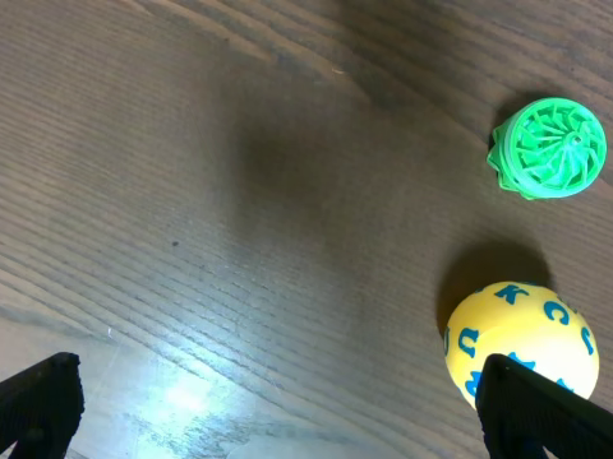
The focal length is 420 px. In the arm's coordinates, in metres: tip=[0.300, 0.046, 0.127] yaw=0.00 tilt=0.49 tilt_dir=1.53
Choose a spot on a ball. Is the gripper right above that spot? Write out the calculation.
Ball: pixel (514, 320)
Going straight down, the gripper lands at: (267, 299)
Gap right in the picture ≈ 0.107 m
Gap up in the picture ≈ -0.001 m
Picture right, in the arm's axes = (cos(yaw), sin(yaw)) = (cos(0.00), sin(0.00)) = (1.000, 0.000)
Picture up, in the arm's axes = (-sin(yaw), cos(yaw)) = (0.000, 1.000)
Move = gap right × picture right + gap up × picture up = 0.107 × (1.000, 0.000) + (-0.001) × (0.000, 1.000) = (0.107, -0.001) m
New position = tip + move = (0.300, 0.046) + (0.107, -0.001) = (0.407, 0.045) m
Length of the move = √(0.107² + (-0.001)²) = 0.107 m
Lined up (within 0.02 m)? 0.107 ≥ 0.02, so no
